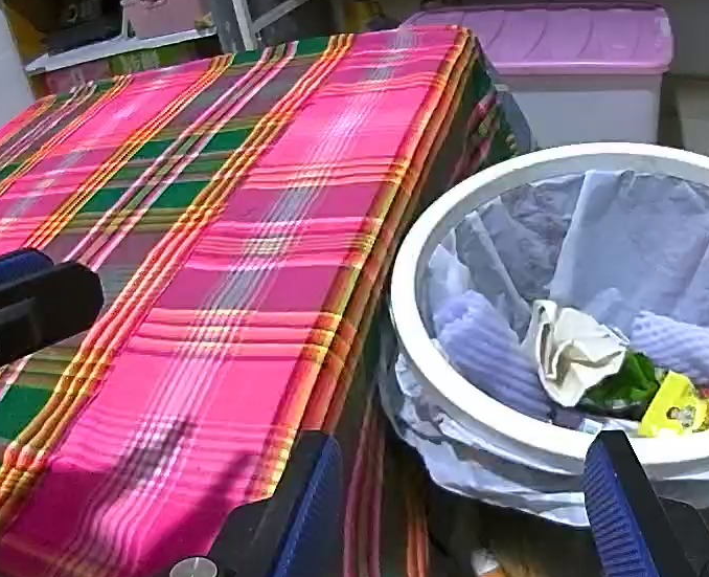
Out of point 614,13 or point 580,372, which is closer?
point 580,372

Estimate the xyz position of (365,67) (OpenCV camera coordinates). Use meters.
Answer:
(0.006, -0.191, 0.538)

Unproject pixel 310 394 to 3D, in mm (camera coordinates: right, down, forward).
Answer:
(-18, 42, 255)

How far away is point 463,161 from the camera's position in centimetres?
50.6

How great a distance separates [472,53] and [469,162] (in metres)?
0.113

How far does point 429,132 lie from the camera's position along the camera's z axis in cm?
42.4

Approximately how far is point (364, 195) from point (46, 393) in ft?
0.664

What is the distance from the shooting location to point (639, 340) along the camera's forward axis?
39.7 centimetres

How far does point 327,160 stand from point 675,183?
22.6cm

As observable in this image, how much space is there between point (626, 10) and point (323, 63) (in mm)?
839

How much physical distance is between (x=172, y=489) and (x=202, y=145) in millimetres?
322

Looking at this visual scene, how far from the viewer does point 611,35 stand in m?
1.014

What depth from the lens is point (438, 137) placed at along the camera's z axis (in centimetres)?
43.3

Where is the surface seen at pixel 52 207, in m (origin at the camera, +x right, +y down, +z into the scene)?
(-0.243, -0.063, 0.473)

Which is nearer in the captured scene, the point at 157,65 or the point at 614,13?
the point at 614,13

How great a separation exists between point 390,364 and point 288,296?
64mm

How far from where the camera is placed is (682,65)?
4.353 feet

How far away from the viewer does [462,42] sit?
0.550 m

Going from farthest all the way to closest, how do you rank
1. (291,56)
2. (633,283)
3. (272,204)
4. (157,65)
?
(157,65) → (291,56) → (633,283) → (272,204)

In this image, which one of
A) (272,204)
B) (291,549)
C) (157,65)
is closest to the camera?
(291,549)

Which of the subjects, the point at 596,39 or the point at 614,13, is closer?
the point at 596,39

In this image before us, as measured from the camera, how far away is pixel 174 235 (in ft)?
1.244

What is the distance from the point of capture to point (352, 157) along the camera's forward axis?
15.85 inches
